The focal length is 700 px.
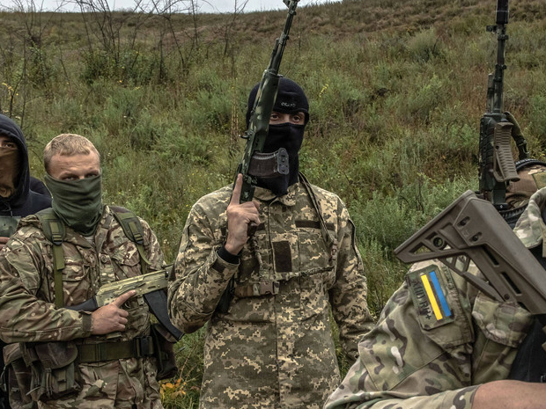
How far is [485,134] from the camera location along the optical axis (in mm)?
3252

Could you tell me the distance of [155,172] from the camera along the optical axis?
8.59 meters

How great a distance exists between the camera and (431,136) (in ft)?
26.6

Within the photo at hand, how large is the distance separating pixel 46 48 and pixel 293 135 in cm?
1251

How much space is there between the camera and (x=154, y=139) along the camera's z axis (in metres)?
9.96

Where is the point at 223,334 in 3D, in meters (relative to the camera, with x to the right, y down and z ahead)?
(-0.22, 0.57, 3.08)

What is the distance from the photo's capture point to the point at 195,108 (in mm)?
10656

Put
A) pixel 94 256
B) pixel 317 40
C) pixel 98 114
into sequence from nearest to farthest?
pixel 94 256
pixel 98 114
pixel 317 40

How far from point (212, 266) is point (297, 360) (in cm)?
56

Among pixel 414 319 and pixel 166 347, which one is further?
pixel 166 347

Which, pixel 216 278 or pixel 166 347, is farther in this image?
pixel 166 347

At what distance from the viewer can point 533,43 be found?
12.1 metres

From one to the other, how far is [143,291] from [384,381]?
1991 millimetres

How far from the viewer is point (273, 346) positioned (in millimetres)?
3024

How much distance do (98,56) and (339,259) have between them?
34.4 feet

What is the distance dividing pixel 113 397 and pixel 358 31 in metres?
15.2

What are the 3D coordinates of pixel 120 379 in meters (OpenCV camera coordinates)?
(-0.69, 0.79, 3.22)

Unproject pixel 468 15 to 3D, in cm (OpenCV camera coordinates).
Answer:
(448, -433, 1561)

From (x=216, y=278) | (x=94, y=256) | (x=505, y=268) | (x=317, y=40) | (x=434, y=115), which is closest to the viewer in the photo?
(x=505, y=268)

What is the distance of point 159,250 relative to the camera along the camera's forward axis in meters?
3.61

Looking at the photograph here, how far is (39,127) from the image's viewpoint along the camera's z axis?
10.6 metres

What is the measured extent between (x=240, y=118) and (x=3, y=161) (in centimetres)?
623

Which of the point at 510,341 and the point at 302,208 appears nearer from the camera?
the point at 510,341
